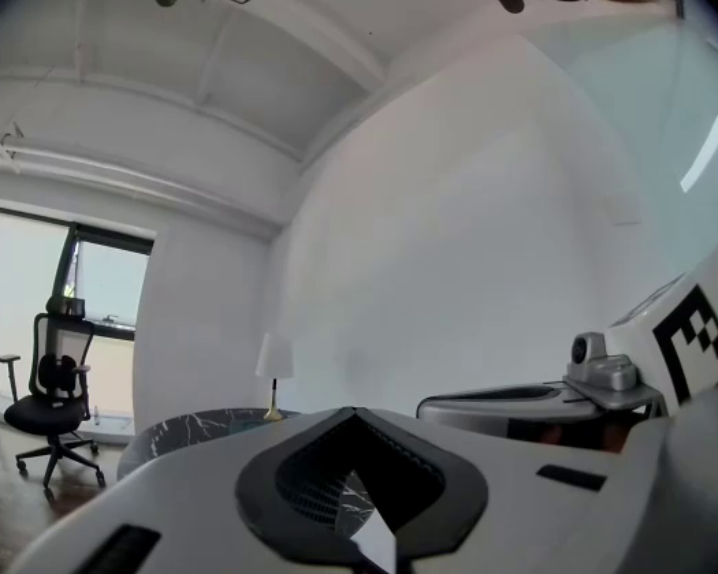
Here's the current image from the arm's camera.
Q1. What's the camera-distance offset of the spot at pixel (214, 343) beyond the spot at pixel (412, 395)? Tell me briefly.
A1. 93.3 centimeters behind.

Q2. What's the length of the vector from the spot at pixel (421, 425) to the spot at pixel (412, 395)? Answer in a sentence.
A2. That's roughly 63.3 centimeters.

Q3. The spot at pixel (432, 283) to the spot at pixel (214, 343), how far? Tell me briefly.
A3. Around 183.4 centimeters, point to point.

Q4. Quick one: depth of the spot at pixel (209, 317)? Tell me briefly.
A4. Roughly 156.9 centimeters from the viewpoint.

Q5. Estimate how far the spot at pixel (449, 176) lies from the spot at pixel (505, 418) in the physical scene. Answer in a sentence.
A5. They're about 83.6 centimeters apart.

Q6. Depth reading at the spot at pixel (421, 425)? Answer in a sentence.
A6. It's about 7.7 centimeters away.

Q7. which one is more distant the spot at pixel (505, 418) or the spot at pixel (432, 283)
Tell me briefly.
A7. The spot at pixel (432, 283), by depth.

